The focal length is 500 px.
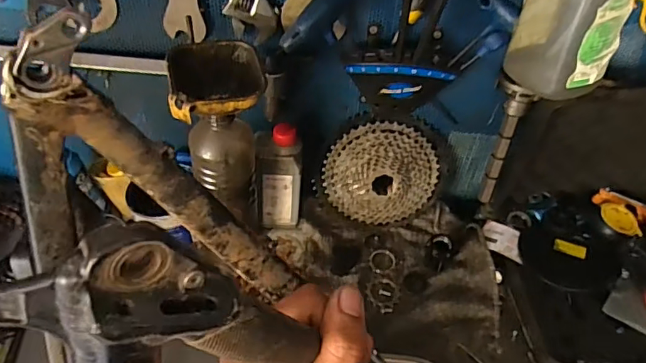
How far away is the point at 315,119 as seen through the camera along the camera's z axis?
0.690m

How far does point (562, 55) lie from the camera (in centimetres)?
31.4

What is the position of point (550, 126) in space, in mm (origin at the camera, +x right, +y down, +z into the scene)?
(278, -67, 603)

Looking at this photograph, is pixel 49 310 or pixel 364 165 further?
pixel 364 165

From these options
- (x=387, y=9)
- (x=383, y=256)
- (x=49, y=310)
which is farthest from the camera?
(x=383, y=256)

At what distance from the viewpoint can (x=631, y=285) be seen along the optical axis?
2.104 ft

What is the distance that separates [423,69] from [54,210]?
16.42 inches

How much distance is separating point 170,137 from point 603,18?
600 mm

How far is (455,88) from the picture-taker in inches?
25.33

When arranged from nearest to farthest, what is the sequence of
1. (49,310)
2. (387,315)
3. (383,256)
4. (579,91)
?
(49,310), (579,91), (387,315), (383,256)

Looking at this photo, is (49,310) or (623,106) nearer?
(49,310)

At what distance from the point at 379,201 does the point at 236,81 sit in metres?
0.284

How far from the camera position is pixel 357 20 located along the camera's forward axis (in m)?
0.592

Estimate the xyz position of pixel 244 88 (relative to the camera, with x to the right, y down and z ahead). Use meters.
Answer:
(-0.086, -0.102, 0.550)

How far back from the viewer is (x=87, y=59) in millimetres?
615

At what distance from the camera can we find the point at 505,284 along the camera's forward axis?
708 millimetres

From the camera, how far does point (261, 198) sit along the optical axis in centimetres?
72.5

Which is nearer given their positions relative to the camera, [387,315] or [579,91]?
[579,91]

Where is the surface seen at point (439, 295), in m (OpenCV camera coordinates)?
(0.164, 0.160, 0.699)

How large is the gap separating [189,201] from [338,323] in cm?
14.4

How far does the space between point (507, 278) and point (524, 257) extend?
0.145ft

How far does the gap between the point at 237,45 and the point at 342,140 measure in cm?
22.0

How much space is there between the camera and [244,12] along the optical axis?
0.572 m
